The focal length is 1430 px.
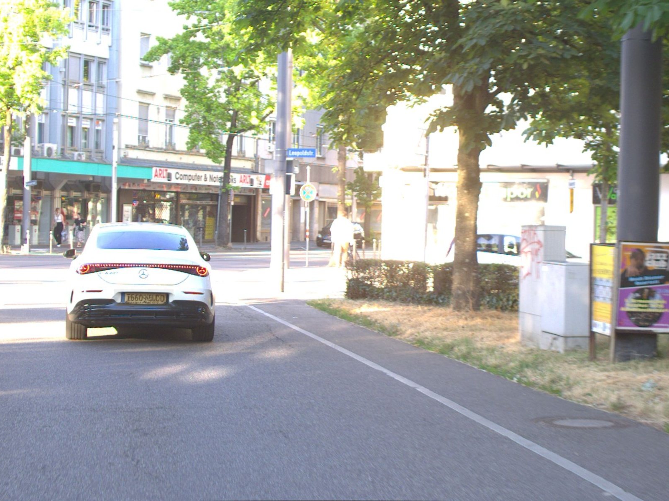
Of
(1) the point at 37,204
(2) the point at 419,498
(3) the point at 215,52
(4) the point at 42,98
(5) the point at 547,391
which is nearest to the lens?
(2) the point at 419,498

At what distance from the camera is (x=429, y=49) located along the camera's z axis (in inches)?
860

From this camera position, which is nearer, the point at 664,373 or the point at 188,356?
the point at 664,373

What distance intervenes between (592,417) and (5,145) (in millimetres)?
55020

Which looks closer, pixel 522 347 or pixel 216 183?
pixel 522 347

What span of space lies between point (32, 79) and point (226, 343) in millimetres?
41109

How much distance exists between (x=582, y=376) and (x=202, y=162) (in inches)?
2587

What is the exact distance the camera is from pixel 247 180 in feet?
259

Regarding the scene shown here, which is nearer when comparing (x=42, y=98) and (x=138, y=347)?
(x=138, y=347)

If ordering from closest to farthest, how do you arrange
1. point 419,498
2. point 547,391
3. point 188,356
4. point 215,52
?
point 419,498, point 547,391, point 188,356, point 215,52

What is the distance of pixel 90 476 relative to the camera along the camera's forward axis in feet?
27.7

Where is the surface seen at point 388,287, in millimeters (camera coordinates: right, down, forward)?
(1008, 683, 26612)

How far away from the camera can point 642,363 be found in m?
13.7

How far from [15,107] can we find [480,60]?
42.0 meters

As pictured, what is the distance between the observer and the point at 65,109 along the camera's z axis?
6759cm

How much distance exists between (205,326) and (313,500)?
936 cm

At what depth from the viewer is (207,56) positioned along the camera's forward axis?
7290 cm

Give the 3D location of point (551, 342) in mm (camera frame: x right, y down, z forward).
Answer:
(2406, 1021, 15930)

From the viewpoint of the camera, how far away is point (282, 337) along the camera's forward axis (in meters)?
18.4

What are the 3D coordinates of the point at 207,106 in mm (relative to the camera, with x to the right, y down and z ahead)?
(-6387, -7192, 71826)

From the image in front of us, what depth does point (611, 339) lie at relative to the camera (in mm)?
17005

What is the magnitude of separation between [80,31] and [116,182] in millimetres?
16150

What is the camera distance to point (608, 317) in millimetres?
14392
